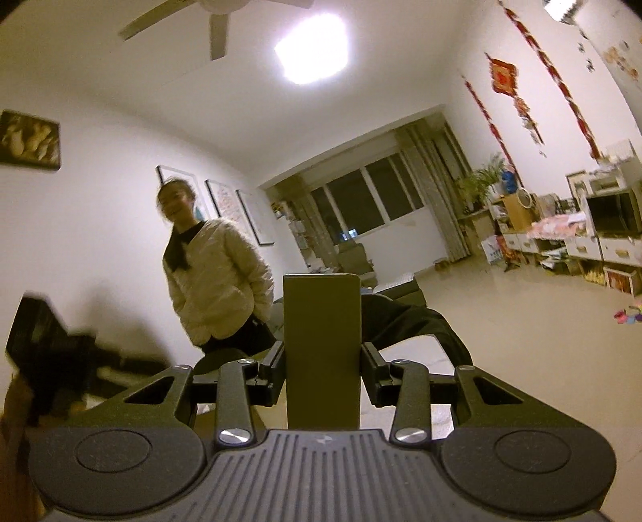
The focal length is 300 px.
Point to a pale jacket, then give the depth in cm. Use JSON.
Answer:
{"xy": [216, 284], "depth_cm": 119.9}

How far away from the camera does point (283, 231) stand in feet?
14.581

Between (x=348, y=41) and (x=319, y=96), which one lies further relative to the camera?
(x=319, y=96)

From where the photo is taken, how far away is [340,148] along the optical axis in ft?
13.174

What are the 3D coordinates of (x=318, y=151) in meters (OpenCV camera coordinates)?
(-0.075, -1.710, 3.967)

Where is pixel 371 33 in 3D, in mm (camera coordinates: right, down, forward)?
(449, -2277, 2140)

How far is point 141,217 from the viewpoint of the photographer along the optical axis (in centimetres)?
158.4

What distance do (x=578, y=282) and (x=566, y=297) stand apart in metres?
0.280

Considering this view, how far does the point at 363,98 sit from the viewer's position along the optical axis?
3.311 m

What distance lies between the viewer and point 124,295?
124.0 centimetres

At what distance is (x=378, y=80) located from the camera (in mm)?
2989

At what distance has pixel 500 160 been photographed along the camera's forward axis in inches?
126.23

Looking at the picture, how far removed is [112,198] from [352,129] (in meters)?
3.327

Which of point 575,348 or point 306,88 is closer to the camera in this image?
point 575,348

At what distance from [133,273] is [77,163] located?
0.711 meters

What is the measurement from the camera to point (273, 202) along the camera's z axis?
4.499 m

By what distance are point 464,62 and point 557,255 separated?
2527mm

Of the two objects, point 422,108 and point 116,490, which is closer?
point 116,490
